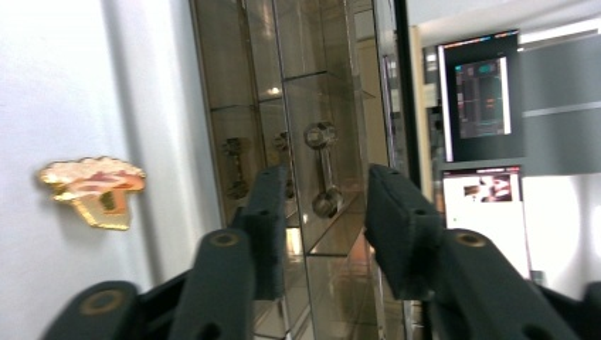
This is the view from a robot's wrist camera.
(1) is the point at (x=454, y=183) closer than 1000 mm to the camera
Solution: no
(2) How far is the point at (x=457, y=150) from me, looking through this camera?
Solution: The depth is 166.7 cm.
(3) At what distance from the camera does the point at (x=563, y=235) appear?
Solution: Looks like 181.8 cm.
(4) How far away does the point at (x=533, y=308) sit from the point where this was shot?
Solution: About 4.8 cm from the camera.
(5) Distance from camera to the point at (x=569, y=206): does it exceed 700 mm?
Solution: yes
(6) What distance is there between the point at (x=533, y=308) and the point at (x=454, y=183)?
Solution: Approximately 183.2 cm.
